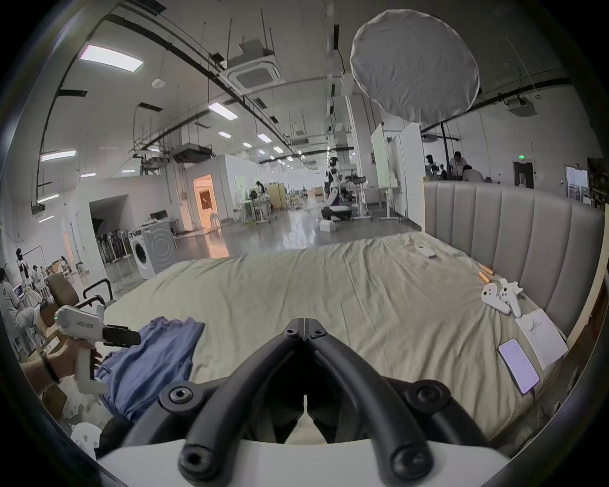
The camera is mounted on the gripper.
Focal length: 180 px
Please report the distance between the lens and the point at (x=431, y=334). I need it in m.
0.346 m

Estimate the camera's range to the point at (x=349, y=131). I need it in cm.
645.8 cm

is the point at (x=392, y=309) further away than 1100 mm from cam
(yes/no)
No

